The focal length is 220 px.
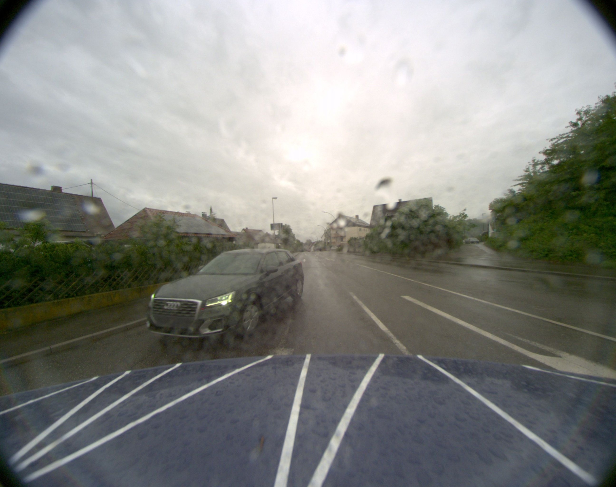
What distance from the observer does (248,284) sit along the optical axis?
160 inches

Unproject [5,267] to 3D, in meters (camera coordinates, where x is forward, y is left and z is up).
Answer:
(4.52, 6.33, -0.45)

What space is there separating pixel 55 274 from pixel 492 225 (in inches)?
1591

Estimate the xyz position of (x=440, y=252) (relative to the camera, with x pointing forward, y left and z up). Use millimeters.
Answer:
(20495, -12484, -660)

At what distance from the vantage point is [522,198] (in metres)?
20.1

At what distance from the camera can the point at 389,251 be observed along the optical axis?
24940mm

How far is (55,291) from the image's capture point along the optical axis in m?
5.08

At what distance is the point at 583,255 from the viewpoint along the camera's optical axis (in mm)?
10154

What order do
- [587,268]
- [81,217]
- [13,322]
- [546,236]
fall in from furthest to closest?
[81,217]
[546,236]
[587,268]
[13,322]

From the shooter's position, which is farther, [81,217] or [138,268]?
[81,217]

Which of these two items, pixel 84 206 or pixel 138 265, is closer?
pixel 138 265

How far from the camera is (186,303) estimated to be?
3264 millimetres

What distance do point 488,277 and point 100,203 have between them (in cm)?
3650

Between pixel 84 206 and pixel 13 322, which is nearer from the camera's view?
pixel 13 322

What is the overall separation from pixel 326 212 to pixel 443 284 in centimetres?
4606

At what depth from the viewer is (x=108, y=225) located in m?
24.1

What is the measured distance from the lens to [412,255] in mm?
21806

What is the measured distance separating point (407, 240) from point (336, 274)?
1337cm

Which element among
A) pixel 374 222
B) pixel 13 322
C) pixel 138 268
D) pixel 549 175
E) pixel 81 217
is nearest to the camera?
pixel 13 322

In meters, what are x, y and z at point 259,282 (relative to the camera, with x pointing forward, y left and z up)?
(4.25, 0.97, -0.71)

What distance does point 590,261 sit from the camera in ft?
32.2

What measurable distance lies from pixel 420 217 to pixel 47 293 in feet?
76.7

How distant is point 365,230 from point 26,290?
73212mm
